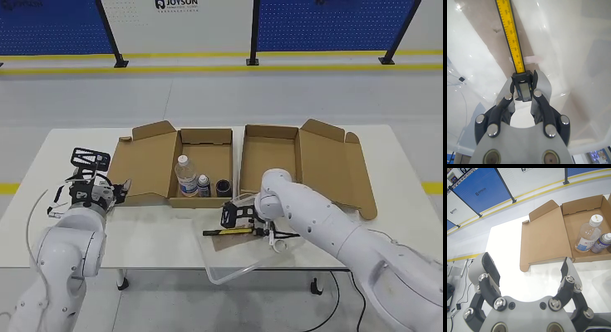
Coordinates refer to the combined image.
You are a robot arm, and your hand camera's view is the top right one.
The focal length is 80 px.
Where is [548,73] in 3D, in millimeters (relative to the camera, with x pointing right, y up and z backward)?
(36, 16, -139)

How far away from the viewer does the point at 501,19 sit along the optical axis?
7.5 centimetres

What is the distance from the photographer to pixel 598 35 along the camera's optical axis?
105 millimetres

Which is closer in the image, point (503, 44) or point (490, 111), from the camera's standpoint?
point (490, 111)

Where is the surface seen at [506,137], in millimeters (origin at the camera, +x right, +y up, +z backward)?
(-16, -40, -55)

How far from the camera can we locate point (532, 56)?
117 mm

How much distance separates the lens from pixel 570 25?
0.311ft

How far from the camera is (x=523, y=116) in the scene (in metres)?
0.23

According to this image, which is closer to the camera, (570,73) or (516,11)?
(516,11)

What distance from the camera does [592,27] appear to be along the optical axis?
0.10m

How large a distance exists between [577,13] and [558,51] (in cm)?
4.9

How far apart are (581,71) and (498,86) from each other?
15.7cm

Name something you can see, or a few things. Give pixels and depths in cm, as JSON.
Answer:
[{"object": "caliper", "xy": [512, 33], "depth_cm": 8.6}]

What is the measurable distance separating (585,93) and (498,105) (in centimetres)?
14.1

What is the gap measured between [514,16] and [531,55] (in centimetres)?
5.3

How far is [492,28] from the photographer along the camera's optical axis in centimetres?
8.9

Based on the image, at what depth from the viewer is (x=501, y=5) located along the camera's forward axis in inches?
2.65

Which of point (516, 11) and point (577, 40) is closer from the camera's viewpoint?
point (516, 11)
